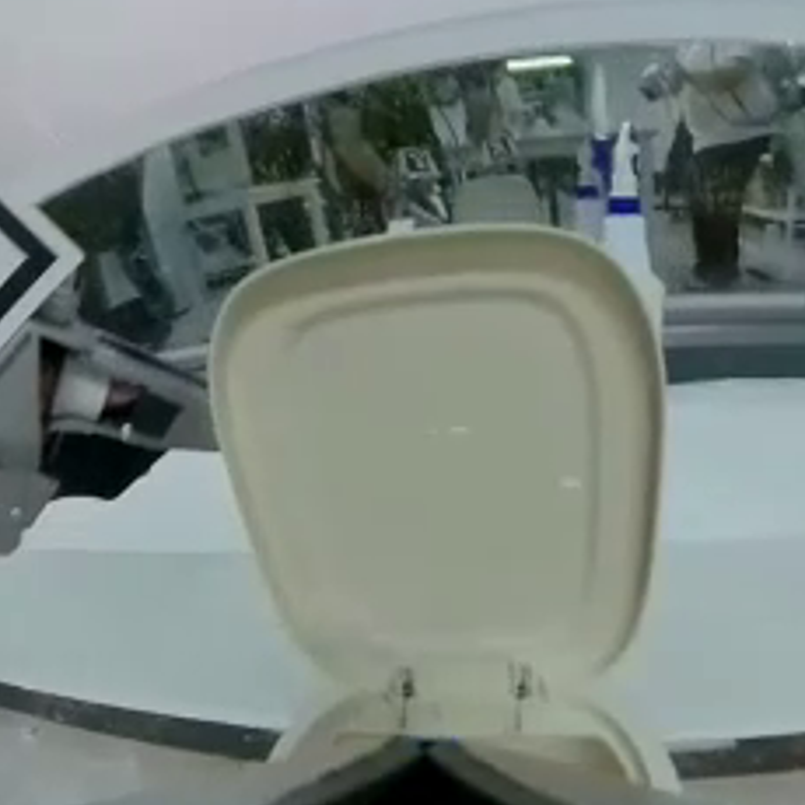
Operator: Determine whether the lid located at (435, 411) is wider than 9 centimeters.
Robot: yes
